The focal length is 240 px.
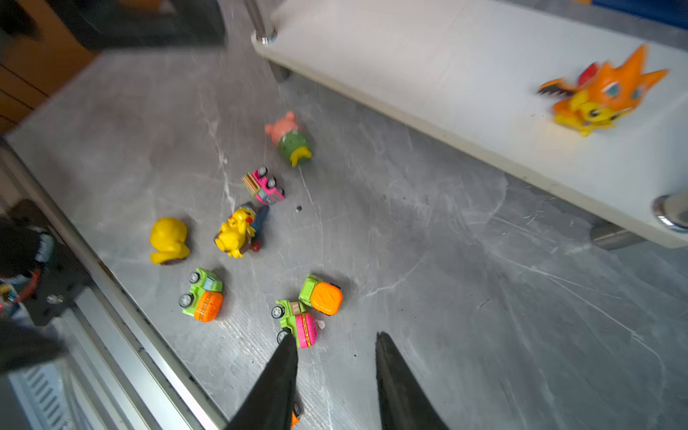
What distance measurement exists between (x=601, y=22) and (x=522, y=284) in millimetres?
397

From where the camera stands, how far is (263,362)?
25.6cm

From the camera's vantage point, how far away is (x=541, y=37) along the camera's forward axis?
27.4 cm

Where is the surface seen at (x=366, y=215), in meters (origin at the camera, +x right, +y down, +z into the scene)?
(0.037, 0.008, 0.297)

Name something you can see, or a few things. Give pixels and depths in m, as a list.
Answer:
- pink-and-green figurine [290,139]: 0.301 m
- green-and-pink car [298,321]: 0.241 m

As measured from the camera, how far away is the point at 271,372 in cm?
7.3

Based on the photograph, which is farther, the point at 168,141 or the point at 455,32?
the point at 168,141

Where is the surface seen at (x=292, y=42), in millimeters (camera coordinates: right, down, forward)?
(-58, -208, 324)

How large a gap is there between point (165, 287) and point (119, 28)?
0.290m

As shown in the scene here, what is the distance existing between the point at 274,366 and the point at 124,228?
37.8 centimetres

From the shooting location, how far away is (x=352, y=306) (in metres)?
0.263

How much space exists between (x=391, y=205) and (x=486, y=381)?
0.187 m

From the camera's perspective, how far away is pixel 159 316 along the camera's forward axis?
0.287 meters

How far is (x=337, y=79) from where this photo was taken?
292mm

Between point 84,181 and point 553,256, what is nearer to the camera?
point 553,256

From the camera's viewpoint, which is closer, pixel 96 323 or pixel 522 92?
pixel 522 92

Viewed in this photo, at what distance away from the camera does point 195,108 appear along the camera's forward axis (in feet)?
1.301

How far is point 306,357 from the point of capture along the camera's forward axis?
0.828 feet
